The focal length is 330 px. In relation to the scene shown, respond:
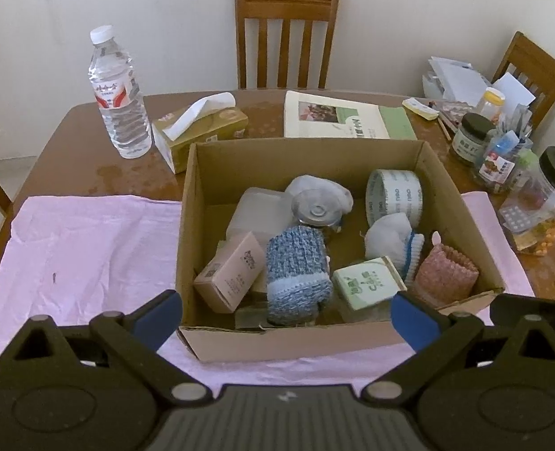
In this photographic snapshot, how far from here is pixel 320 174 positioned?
0.380 meters

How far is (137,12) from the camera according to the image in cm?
92.4

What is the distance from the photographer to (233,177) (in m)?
0.372

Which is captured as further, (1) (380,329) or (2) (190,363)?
(2) (190,363)

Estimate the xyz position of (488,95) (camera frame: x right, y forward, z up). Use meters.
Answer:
(0.412, 0.515, 0.252)

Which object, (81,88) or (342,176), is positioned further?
(81,88)

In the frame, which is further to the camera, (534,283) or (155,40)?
(155,40)

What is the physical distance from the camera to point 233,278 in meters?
0.278

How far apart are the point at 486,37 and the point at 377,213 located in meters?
1.208

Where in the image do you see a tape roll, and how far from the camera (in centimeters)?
(394, 196), 33.3 centimeters

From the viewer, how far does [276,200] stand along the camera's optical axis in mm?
354

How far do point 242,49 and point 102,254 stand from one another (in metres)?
0.940

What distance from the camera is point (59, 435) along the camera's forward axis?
41mm

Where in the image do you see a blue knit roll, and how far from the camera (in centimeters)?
(296,272), 25.2 centimeters

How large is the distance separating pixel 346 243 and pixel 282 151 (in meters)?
0.128

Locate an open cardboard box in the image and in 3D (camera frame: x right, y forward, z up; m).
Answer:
(290, 340), at (0.009, 0.234, -0.085)

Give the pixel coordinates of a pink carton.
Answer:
[230,272]

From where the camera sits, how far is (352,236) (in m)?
0.386

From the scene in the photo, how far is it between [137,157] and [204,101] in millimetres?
136

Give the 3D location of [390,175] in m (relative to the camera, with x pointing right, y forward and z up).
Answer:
(0.123, 0.345, 0.054)

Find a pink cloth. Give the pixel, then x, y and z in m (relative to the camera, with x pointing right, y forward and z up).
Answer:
(81, 241), at (-0.245, 0.362, -0.021)

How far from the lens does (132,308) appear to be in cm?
31.6

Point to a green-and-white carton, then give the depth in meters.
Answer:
(368, 283), 0.285 meters
